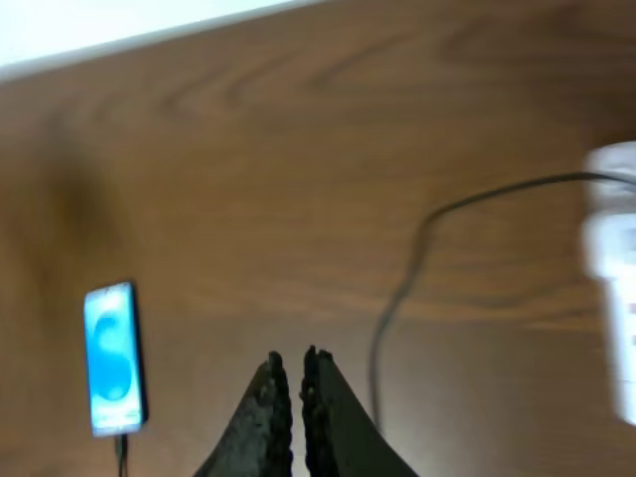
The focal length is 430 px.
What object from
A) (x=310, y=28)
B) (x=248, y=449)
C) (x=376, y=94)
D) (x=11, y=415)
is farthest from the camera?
(x=11, y=415)

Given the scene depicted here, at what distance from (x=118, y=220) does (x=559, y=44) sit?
19.55 inches

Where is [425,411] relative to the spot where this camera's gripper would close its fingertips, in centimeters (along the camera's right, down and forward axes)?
(10.0, 11.3, 28.1)

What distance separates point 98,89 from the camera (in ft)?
1.831

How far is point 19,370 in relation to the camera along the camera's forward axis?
0.516 m

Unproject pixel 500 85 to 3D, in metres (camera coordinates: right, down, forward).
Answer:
(0.166, -0.140, 0.407)

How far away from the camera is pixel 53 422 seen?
487 millimetres

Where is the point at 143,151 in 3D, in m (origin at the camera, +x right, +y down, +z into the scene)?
(-0.217, -0.108, 0.517)

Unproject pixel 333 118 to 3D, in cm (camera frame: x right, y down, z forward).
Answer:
(1.5, -12.5, 44.9)

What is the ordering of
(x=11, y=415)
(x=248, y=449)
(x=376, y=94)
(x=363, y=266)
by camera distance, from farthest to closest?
(x=11, y=415) → (x=376, y=94) → (x=363, y=266) → (x=248, y=449)

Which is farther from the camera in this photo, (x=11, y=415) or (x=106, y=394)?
(x=11, y=415)

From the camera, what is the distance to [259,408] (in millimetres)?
72

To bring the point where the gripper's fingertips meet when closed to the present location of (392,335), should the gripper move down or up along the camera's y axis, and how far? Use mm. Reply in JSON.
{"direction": "down", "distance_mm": 53}

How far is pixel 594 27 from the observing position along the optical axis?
39.3 cm

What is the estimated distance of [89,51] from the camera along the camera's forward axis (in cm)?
57.8

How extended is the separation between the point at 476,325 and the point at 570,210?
0.402 ft

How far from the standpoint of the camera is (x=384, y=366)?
392mm

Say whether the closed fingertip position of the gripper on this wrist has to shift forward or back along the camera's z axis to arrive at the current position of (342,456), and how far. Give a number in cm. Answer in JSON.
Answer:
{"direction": "back", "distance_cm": 3.5}

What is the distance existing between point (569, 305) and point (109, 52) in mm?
613

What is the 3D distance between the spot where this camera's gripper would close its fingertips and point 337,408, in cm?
2.7

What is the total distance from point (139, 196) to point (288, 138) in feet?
0.649

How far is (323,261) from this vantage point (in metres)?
0.425

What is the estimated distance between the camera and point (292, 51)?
47.8 cm

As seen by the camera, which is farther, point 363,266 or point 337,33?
point 337,33

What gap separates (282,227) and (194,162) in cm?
14.1

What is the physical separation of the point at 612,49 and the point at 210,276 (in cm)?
42.6
